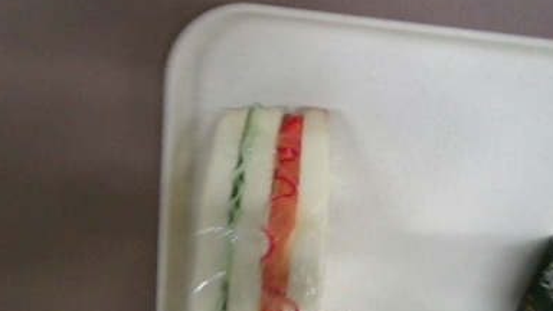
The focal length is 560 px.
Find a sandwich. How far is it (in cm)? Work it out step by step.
Pixel: (254, 285)
Endpoints: (190, 286), (321, 293)
Size in the image = √((321 − 190)² + (293 − 286)²) = 131 px
True size ≈ 4.8 cm
Depth = focal length × true size ÷ size in the image = 560 × 4.8 ÷ 131 = 20.5 cm
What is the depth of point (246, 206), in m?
0.209
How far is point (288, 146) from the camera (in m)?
0.224
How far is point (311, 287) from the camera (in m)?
0.201
